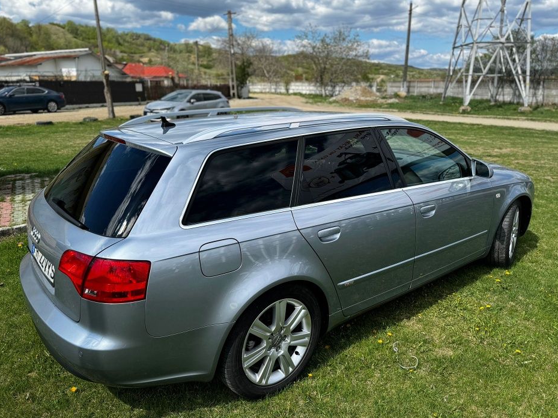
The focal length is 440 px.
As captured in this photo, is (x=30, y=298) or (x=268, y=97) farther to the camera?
(x=268, y=97)

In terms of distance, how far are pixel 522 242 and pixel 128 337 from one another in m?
4.87

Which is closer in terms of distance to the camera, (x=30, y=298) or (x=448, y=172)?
(x=30, y=298)

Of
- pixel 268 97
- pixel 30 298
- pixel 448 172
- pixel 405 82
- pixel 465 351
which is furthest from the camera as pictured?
pixel 268 97

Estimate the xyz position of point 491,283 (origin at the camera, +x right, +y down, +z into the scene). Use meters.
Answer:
(2.06, 0.72, 4.33)

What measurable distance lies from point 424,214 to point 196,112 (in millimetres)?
2277

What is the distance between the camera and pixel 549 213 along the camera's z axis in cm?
654

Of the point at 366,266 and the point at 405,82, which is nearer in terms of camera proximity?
the point at 366,266

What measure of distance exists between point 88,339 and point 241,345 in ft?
2.71

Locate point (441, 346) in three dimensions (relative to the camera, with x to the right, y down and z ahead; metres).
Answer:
(1.23, 1.04, 3.38)

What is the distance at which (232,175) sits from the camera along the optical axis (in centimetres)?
264

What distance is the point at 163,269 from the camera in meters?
2.24

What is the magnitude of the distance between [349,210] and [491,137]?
1488 centimetres

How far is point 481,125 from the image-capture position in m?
20.3

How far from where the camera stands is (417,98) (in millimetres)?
37476

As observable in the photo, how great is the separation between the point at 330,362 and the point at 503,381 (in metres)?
1.14

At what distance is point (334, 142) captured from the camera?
3.18m

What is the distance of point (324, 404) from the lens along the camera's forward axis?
276 cm

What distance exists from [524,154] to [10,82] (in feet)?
105

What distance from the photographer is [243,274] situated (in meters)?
2.45

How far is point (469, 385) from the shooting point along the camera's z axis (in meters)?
2.94

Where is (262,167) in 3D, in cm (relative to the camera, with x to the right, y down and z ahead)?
(-11, -26, 277)

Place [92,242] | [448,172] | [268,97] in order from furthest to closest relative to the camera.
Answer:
1. [268,97]
2. [448,172]
3. [92,242]
